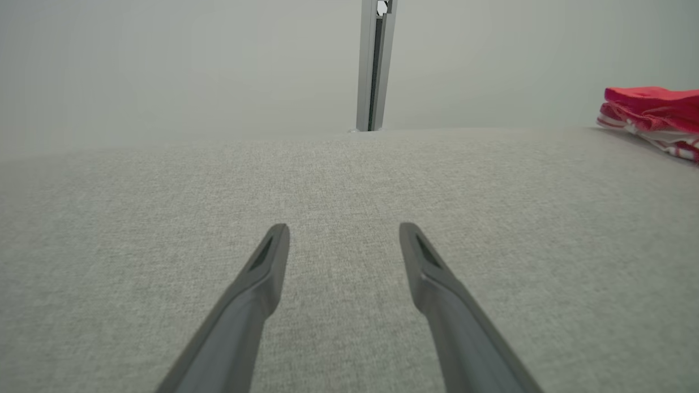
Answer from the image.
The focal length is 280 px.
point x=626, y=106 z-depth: 13.2 inches
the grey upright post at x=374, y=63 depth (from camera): 23.5 inches
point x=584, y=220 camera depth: 6.7 inches
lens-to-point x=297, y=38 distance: 21.1 inches
